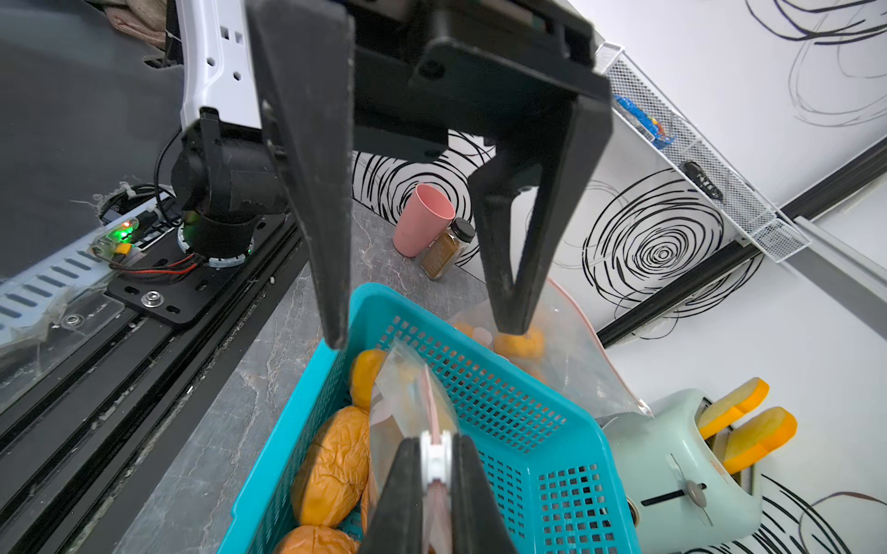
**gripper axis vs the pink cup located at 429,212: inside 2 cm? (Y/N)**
N

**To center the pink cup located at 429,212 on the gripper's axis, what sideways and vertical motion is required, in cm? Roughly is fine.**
left by 1 cm, down by 5 cm

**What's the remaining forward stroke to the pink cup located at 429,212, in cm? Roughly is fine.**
41 cm

